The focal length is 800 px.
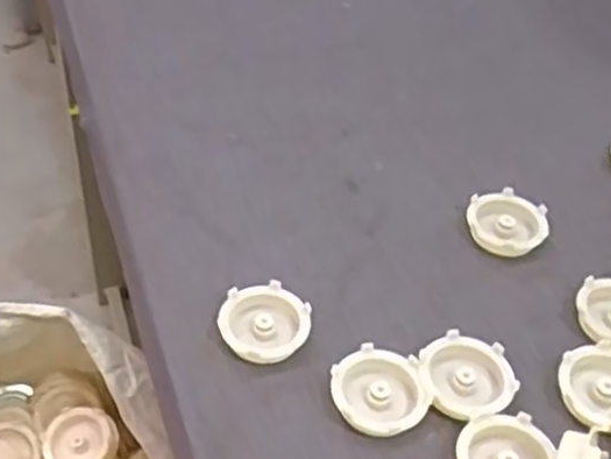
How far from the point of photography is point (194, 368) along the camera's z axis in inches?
19.85

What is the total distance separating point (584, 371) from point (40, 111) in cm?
152.6

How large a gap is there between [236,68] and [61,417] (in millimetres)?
354

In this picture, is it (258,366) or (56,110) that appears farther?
(56,110)

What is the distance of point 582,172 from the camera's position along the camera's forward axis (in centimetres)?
65.9

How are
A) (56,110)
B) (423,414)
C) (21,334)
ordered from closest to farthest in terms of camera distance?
(423,414) → (21,334) → (56,110)

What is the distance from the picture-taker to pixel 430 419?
0.484m

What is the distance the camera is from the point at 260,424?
484 mm

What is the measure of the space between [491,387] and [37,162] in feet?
4.436

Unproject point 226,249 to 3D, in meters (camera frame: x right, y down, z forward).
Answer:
(-0.058, 0.015, 0.581)

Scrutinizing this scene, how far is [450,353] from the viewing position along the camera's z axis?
52.0 cm

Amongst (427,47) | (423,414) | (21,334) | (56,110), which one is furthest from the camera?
(56,110)

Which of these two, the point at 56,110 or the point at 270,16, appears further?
the point at 56,110

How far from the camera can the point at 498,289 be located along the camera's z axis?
1.889ft

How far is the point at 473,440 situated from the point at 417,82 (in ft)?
1.188

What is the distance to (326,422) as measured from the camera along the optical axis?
485 mm

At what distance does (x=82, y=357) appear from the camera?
0.690 m

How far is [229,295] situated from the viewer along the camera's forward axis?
528mm

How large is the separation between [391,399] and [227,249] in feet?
0.553

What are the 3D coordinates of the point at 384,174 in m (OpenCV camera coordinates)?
(0.065, -0.045, 0.660)

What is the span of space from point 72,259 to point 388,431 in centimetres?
114.8

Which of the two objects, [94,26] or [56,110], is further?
[56,110]

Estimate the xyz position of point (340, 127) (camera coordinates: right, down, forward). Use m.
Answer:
(0.030, -0.088, 0.693)
